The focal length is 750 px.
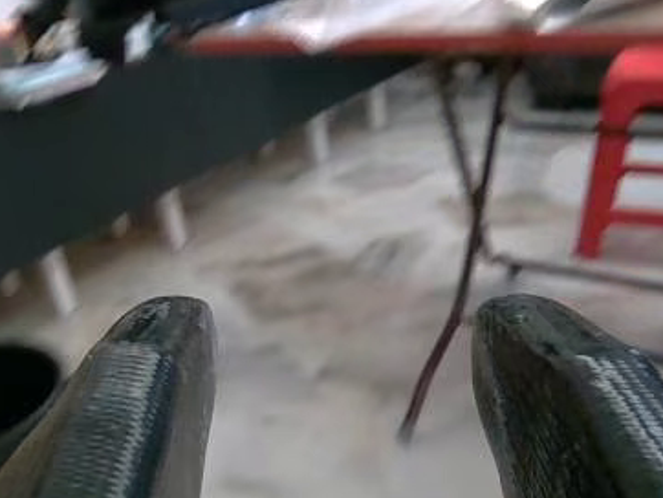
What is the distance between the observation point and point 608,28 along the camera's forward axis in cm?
76.7

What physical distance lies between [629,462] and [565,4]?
0.829 metres

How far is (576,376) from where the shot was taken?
7.4 centimetres

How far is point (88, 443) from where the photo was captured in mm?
63

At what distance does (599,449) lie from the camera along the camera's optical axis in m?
0.066

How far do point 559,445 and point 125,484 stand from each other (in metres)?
0.041

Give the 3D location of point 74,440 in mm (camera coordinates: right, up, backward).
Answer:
(-22, -17, -63)

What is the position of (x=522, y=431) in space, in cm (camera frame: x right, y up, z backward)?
(2.1, -2.1, -8.5)

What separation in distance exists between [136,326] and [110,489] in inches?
1.00

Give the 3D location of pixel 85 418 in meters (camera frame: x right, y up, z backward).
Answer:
(-0.022, -0.015, -0.065)

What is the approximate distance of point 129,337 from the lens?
0.257 ft

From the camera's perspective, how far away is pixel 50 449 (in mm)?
63

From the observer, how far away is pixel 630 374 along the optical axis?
73 mm

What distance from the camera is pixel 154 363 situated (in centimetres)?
7.3

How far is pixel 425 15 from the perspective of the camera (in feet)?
2.912
